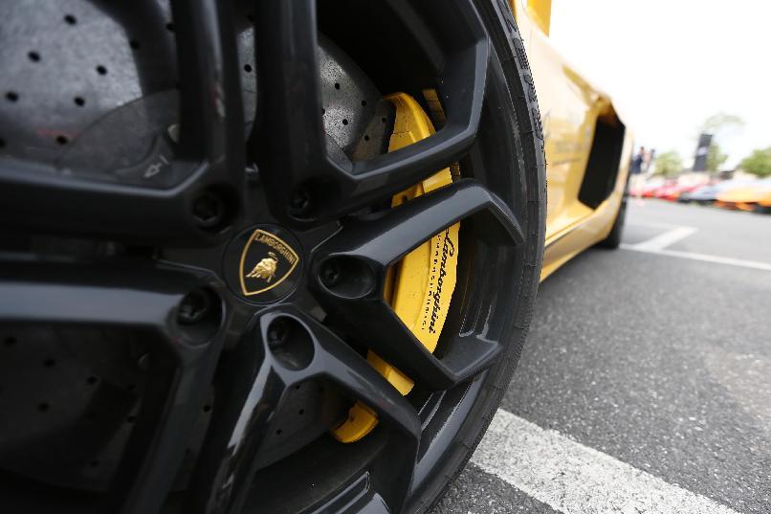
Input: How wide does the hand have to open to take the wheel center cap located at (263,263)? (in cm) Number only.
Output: 6.0
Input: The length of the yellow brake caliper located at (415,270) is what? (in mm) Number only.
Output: 326
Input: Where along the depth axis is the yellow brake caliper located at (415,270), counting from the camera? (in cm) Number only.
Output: 49.8
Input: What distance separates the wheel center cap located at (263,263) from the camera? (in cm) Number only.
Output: 40.0
